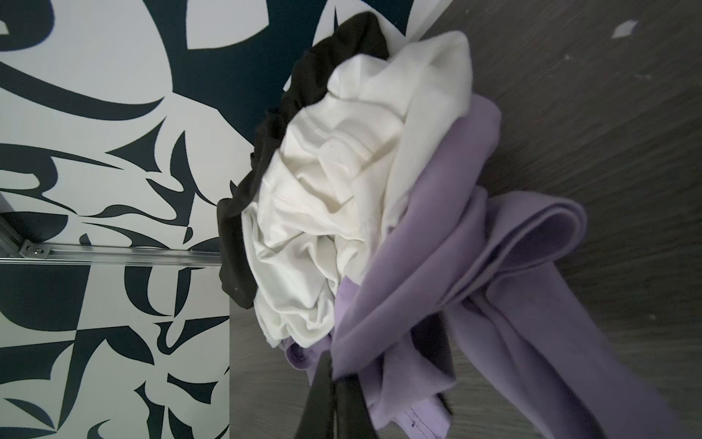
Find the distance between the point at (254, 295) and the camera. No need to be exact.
Looking through the camera, the point at (254, 295) is about 0.26 m away.
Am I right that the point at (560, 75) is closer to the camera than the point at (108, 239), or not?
Yes
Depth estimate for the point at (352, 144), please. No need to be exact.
The point at (352, 144) appears at a camera distance of 0.14 m.
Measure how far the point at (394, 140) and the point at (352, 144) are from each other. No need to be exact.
The distance from the point at (394, 140) to the point at (352, 144) is 0.02 m.
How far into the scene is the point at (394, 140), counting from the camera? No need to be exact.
Measured from the camera, the point at (394, 140) is 0.14 m away.
